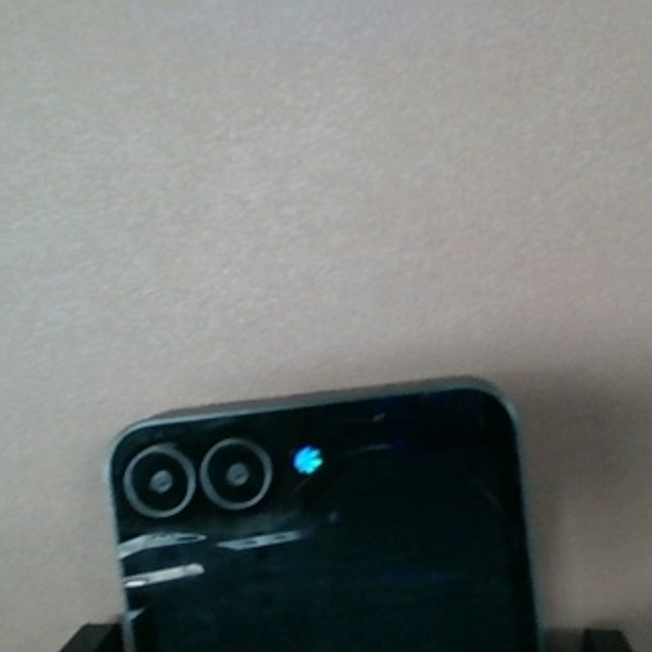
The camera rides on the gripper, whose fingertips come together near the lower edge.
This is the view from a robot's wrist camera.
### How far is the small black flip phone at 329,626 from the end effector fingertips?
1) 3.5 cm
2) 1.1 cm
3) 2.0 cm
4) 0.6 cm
1)

